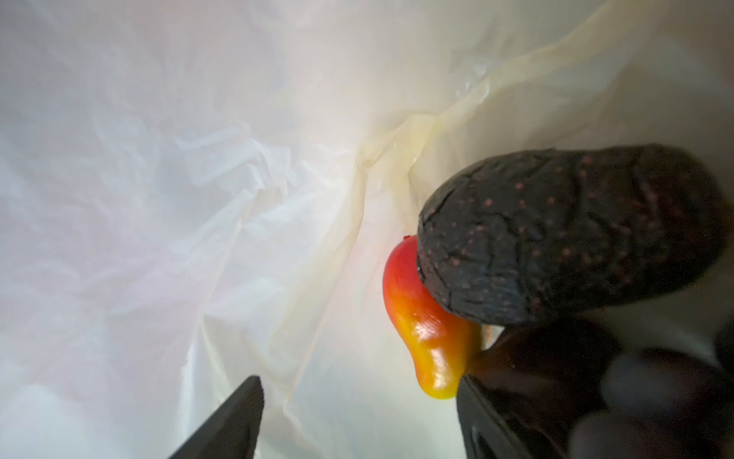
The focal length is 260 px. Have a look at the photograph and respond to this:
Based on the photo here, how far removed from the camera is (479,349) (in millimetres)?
112

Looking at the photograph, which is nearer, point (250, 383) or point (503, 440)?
point (503, 440)

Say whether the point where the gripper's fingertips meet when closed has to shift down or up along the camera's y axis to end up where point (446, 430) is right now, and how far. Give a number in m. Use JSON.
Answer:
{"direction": "down", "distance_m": 0.050}

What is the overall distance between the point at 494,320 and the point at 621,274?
3.4 cm

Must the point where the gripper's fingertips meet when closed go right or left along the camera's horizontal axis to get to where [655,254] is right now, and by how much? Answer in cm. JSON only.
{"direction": "right", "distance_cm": 6.6}

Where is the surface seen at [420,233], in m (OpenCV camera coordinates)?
(0.024, -0.003, 0.101)

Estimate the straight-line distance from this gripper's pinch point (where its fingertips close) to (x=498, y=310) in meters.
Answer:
0.056

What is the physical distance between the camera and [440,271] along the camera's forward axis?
0.089 m

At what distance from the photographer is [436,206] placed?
0.092 metres

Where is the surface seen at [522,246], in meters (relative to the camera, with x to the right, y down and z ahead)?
(0.043, 0.001, 0.068)

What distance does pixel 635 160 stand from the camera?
61 millimetres

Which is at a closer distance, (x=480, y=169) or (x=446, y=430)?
(x=480, y=169)

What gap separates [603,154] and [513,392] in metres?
0.070

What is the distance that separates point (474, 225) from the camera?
77 mm

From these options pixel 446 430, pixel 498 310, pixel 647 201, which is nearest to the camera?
pixel 647 201

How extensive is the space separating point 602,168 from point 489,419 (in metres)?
0.067

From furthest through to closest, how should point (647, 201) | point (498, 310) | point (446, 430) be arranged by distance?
point (446, 430)
point (498, 310)
point (647, 201)

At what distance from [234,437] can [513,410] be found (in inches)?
3.21

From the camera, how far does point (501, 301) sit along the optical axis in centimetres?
7.6

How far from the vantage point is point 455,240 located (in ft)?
0.269

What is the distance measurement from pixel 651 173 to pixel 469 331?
0.248 feet

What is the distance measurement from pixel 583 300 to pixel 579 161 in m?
0.034

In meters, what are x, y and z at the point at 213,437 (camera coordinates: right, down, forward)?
(-0.037, 0.046, 0.065)

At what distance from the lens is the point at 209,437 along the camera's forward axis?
0.213 ft

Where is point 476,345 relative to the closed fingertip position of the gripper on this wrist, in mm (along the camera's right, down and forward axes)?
(52, -9, 18)

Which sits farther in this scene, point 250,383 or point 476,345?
point 476,345

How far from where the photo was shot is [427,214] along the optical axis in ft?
0.317
